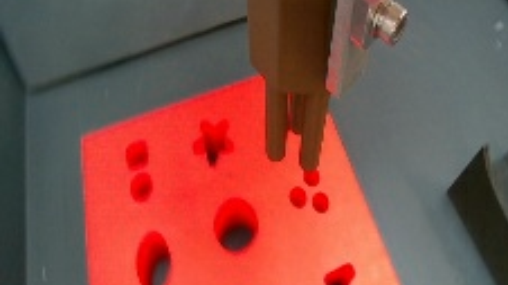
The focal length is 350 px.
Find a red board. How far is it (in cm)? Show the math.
Pixel: (279, 277)
Endpoints: (89, 246), (377, 231)
Apparent span = √((377 − 89)² + (246 − 231)²) = 288 px
Real span ≈ 23.5 cm
Depth = focal length × real span ÷ apparent span = 350 × 23.5 ÷ 288 = 28.6 cm
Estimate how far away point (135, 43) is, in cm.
41.7
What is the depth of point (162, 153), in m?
0.317
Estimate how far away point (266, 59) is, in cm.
14.4
